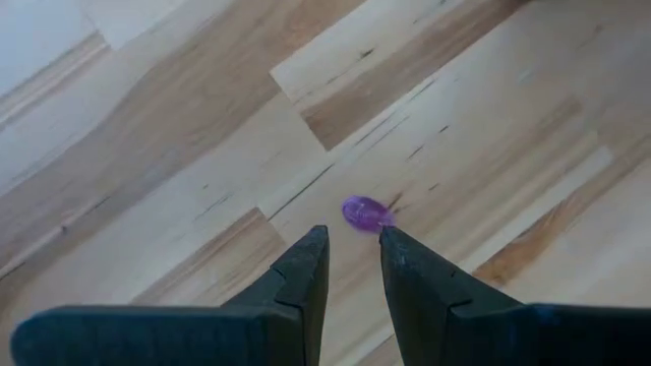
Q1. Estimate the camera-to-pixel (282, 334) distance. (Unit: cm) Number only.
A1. 4.1

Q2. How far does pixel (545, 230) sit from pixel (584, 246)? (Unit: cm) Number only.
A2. 2.3

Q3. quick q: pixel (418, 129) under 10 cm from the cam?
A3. no

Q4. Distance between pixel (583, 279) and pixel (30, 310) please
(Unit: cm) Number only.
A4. 25.7

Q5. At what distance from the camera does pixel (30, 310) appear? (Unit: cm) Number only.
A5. 14.0

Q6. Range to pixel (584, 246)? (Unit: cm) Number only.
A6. 16.2

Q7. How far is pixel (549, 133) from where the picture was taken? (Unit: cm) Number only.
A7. 15.7

